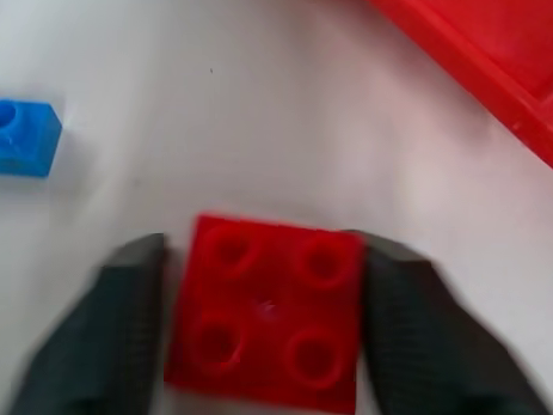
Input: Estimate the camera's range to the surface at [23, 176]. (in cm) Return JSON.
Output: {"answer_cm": 11.5}
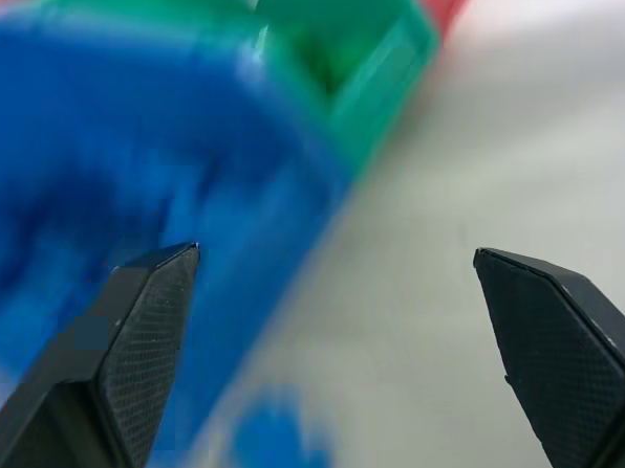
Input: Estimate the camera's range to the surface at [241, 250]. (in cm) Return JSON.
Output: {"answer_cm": 12.7}
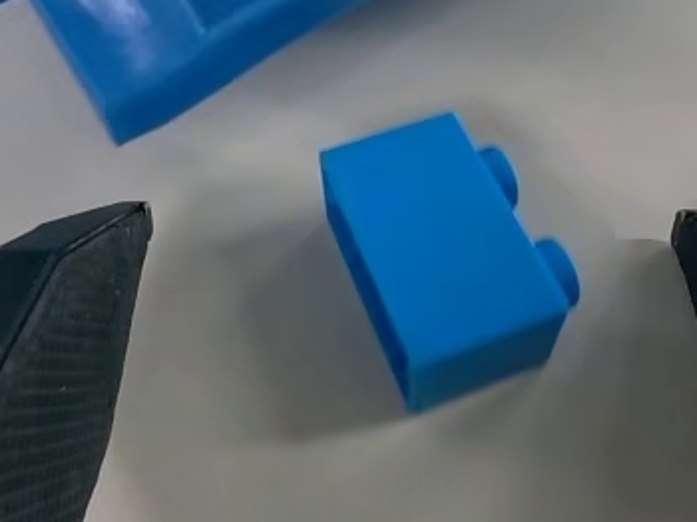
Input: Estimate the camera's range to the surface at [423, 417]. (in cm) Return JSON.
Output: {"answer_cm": 9.8}
